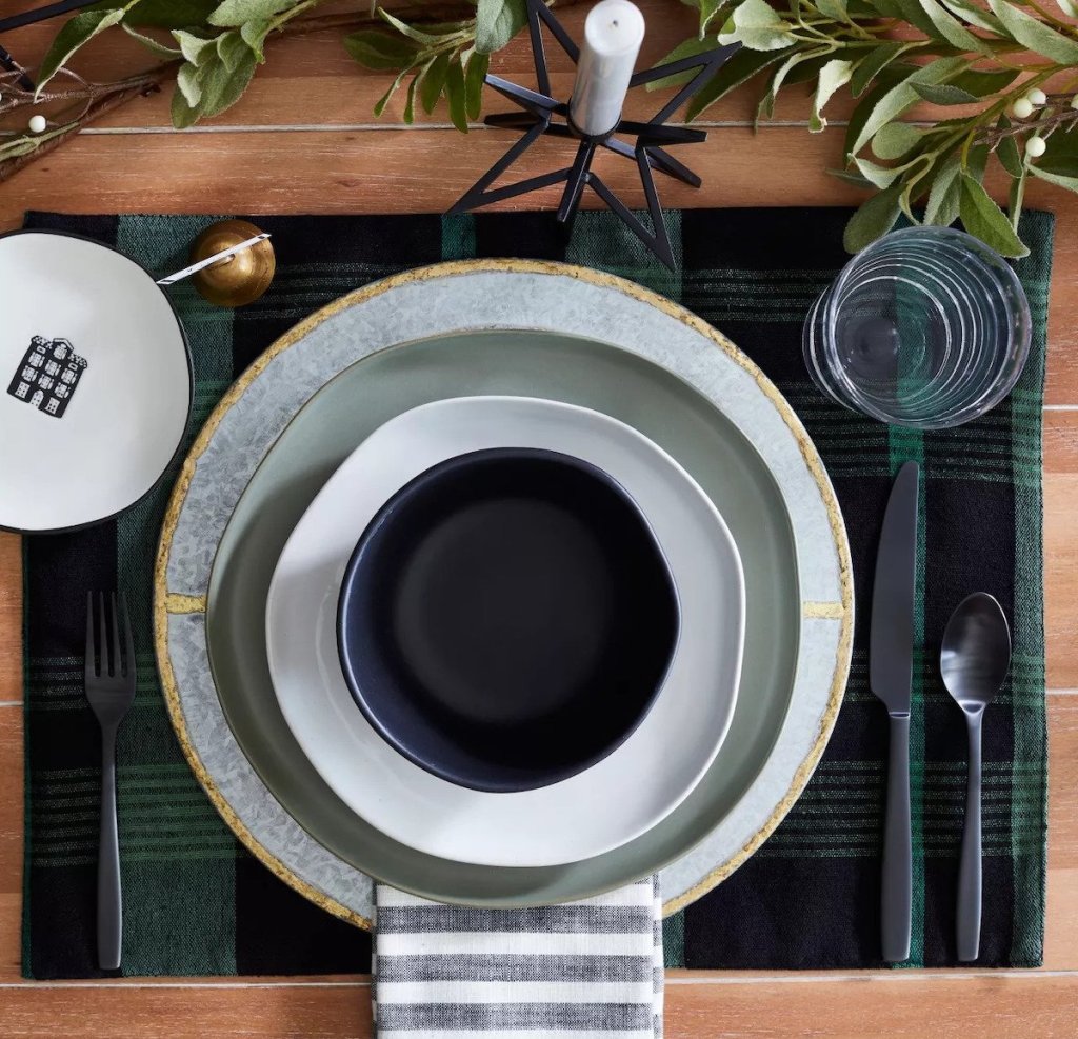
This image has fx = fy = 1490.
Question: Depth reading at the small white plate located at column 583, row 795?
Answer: Maybe 65.0 centimeters.

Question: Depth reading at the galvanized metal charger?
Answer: Maybe 67.7 centimeters.

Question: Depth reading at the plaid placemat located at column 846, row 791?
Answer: Maybe 73.1 centimeters.

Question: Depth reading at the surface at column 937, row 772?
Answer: Maybe 73.6 centimeters.

